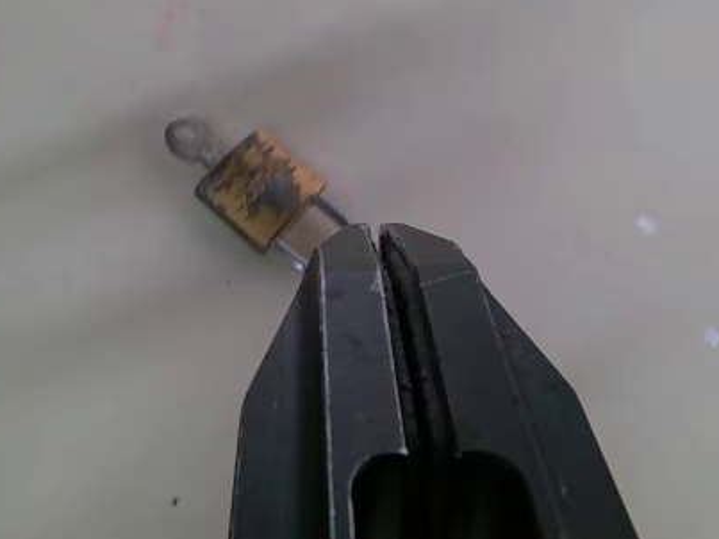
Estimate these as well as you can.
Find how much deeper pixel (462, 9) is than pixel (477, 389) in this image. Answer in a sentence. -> It's 0.156m deeper.
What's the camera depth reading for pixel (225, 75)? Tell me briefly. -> Roughly 0.188m from the viewpoint.
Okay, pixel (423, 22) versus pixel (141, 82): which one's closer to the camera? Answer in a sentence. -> The closer one is pixel (141, 82).
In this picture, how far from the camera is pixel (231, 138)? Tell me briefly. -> Roughly 0.182m.
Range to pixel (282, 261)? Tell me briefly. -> Looks like 0.173m.
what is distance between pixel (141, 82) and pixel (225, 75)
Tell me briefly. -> Around 0.023m, point to point.
